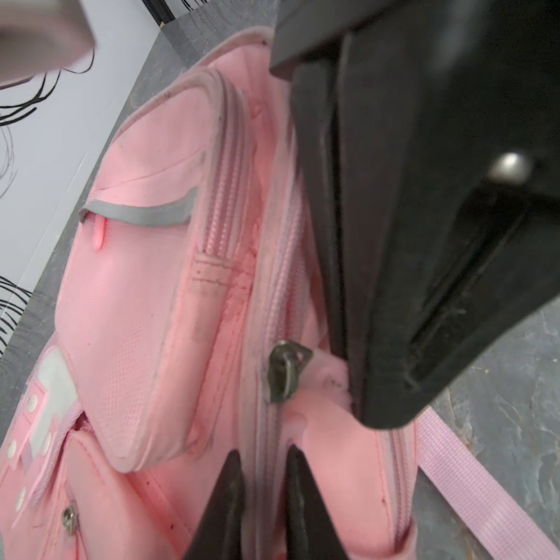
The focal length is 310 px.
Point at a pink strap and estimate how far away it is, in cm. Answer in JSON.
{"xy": [513, 539], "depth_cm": 15.9}
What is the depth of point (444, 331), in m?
0.07
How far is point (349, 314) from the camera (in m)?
0.07
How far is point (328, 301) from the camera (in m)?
0.08
